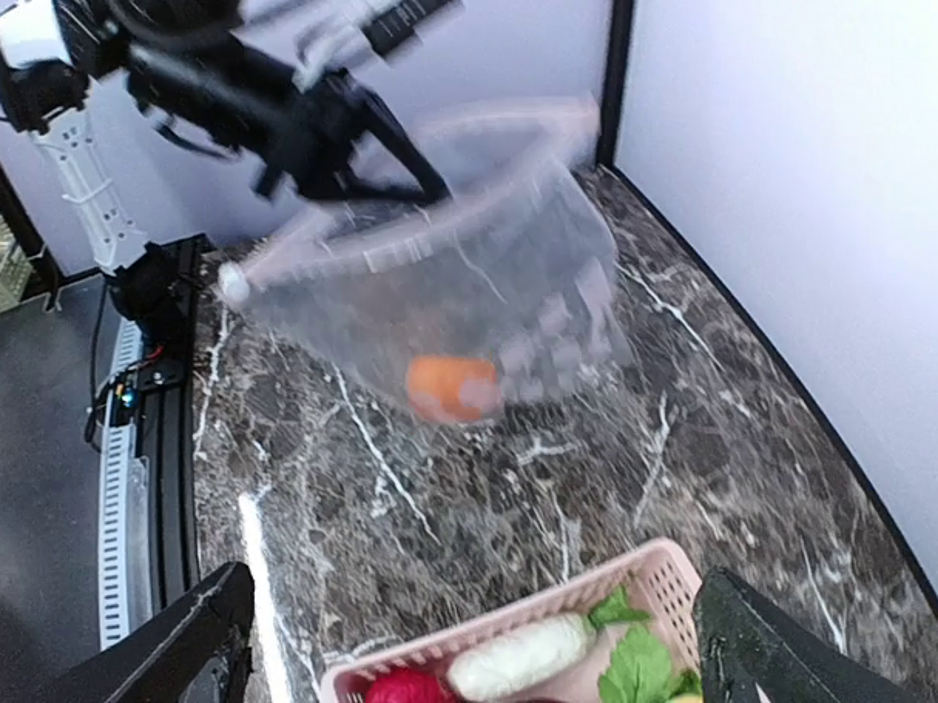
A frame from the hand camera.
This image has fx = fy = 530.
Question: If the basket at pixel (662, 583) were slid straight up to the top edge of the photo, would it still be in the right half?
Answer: Yes.

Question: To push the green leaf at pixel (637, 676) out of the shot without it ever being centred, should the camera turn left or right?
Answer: Left.

